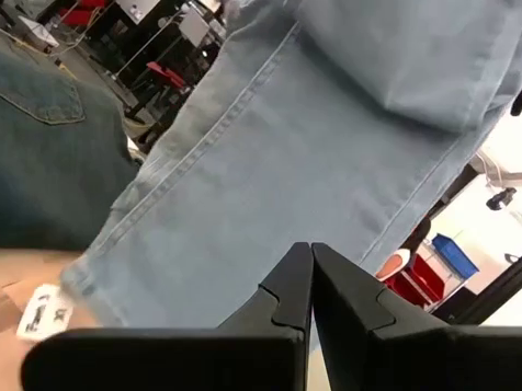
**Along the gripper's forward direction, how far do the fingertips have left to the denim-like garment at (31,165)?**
9.8 inches.

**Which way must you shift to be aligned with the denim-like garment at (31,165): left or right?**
Left.

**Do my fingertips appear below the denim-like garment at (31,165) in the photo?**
Yes.

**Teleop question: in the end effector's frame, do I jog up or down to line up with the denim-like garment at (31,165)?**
Down.

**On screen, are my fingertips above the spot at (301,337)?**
Yes.

